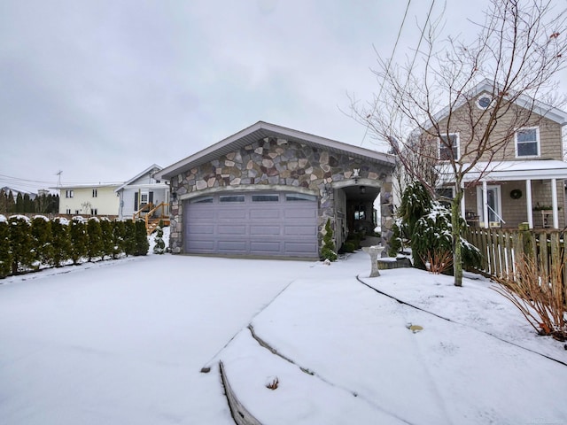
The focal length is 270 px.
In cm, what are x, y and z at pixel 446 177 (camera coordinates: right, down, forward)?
(575, -124, 938)

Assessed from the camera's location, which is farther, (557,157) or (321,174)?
(557,157)

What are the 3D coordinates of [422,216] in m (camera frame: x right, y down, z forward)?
(2.81, 0.08, 5.38)

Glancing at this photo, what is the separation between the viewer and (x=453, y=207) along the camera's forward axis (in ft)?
12.8

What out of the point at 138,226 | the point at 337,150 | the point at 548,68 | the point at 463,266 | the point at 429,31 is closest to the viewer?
the point at 548,68

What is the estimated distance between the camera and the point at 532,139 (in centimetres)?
1080

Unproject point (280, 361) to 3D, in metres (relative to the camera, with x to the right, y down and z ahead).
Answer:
(-0.03, 1.21, 2.14)

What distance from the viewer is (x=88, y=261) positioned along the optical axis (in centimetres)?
762

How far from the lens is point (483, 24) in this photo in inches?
152

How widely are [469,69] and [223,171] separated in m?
7.19

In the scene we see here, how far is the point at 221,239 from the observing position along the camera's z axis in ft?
30.8

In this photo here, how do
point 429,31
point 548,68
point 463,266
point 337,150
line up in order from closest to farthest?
point 548,68, point 429,31, point 463,266, point 337,150

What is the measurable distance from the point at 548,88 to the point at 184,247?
10327mm

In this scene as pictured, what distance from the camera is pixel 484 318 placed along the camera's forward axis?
2.69 m

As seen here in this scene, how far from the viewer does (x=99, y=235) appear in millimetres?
7676

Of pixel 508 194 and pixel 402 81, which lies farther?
pixel 508 194

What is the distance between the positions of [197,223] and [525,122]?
9.08 meters

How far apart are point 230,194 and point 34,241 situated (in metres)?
5.21

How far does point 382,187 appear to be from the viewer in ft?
25.4

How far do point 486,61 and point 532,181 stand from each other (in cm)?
955

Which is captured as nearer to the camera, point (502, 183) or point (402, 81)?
point (402, 81)

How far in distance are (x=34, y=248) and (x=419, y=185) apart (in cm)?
863

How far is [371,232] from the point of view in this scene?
1803 centimetres
